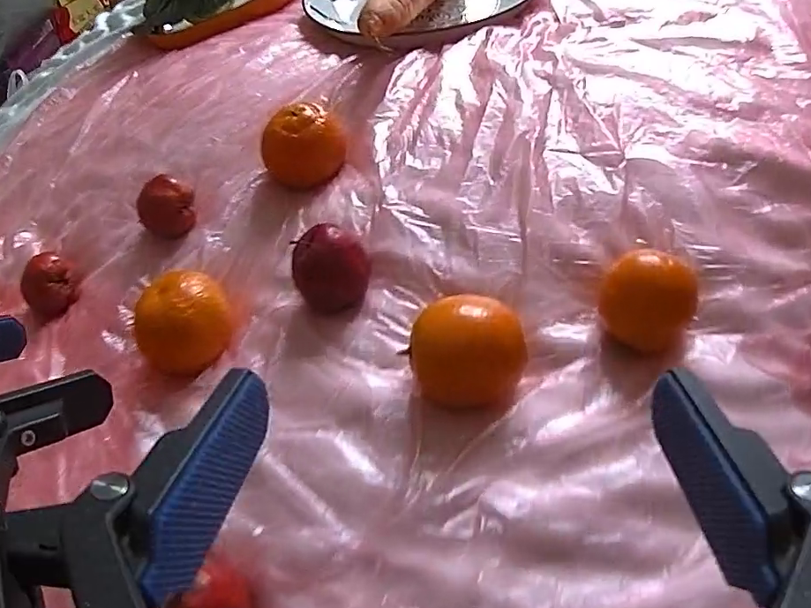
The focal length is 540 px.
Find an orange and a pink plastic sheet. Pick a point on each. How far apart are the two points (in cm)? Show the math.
Orange: at (467, 340), depth ≈ 17.3 cm
Pink plastic sheet: at (506, 598), depth ≈ 13.0 cm
Difference across the image ≈ 7.2 cm
Depth difference = 17.3 - 13.0 = 4.3 cm
Straight-line distance = √(difference across the image² + depth difference²) = √(7.2² + 4.3²) = 8.4 cm
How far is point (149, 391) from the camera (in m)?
0.192
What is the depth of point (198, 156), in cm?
28.5
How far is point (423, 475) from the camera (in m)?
0.160
